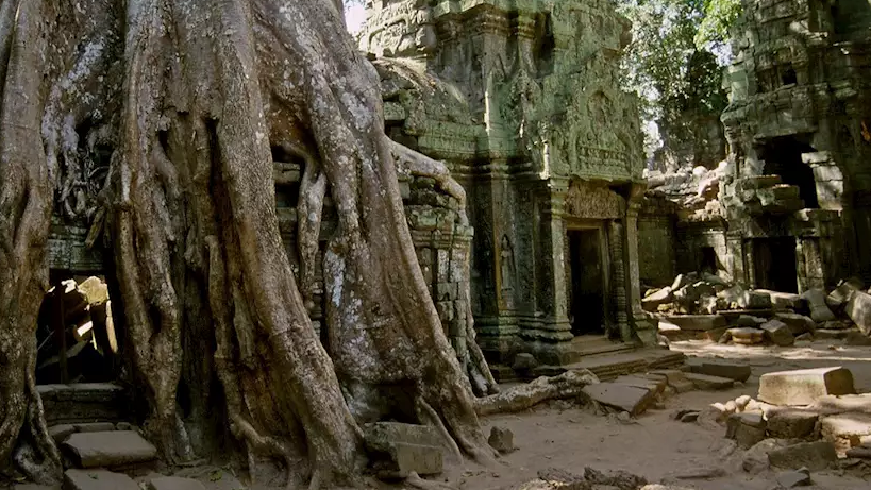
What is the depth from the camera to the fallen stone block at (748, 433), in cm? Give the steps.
Opposite edges: (726, 430), (766, 430)
Actual span across the view ~ 27.7 cm
Span in pixels = 766 - 726 = 40 px
Focal length ~ 800 px
Depth = focal length * actual span / span in pixels = 800 * 27.7 / 40 = 554.0 cm
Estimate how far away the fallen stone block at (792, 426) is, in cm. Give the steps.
Opposite edges: (765, 421), (818, 423)
Actual span across the view ~ 35.5 cm
Span in pixels = sqrt((818 - 765)**2 + (423 - 421)**2) = 53 px
Depth = focal length * actual span / span in pixels = 800 * 35.5 / 53 = 535.8 cm
